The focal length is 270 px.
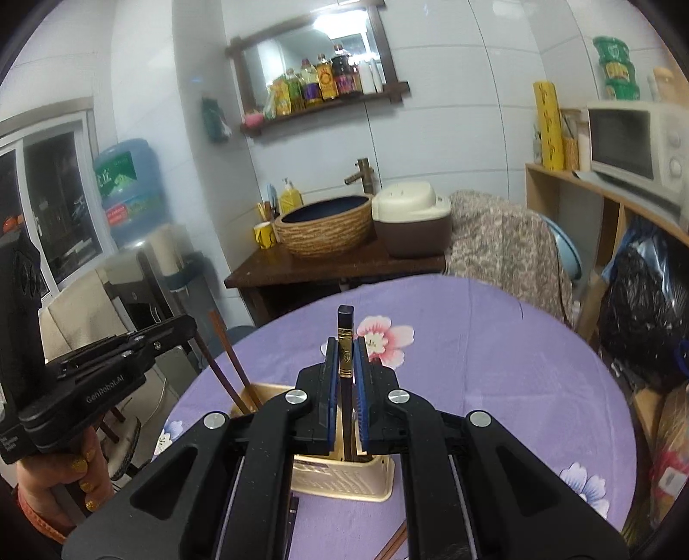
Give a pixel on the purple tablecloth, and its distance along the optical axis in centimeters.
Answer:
(495, 366), 35.0 centimeters

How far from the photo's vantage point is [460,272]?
28.54 inches

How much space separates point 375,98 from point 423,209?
1.953ft

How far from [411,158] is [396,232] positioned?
52.1 centimetres

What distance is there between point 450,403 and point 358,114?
1094 mm

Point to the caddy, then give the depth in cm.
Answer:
(345, 485), 19.7 cm

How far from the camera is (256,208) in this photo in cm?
118.9

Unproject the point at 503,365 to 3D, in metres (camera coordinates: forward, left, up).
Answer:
(0.347, -0.248, -0.138)

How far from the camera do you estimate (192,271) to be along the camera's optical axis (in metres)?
0.863

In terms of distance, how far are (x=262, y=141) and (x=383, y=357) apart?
1.125 metres

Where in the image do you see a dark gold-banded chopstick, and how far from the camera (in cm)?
(346,340), 12.2 cm

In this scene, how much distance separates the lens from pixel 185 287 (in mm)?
854

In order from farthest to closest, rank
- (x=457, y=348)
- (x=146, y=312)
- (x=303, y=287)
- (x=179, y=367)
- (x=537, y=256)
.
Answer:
1. (x=303, y=287)
2. (x=179, y=367)
3. (x=146, y=312)
4. (x=537, y=256)
5. (x=457, y=348)

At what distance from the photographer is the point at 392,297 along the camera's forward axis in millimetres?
563

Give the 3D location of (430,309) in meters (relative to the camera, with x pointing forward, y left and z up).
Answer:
(0.507, -0.170, -0.062)

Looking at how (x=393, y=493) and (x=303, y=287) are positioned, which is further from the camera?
(x=303, y=287)

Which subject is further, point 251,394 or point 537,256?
point 537,256

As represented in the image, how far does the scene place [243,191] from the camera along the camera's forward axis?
109.9cm

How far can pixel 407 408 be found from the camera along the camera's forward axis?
70 millimetres

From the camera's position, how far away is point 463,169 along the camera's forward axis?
1.001m
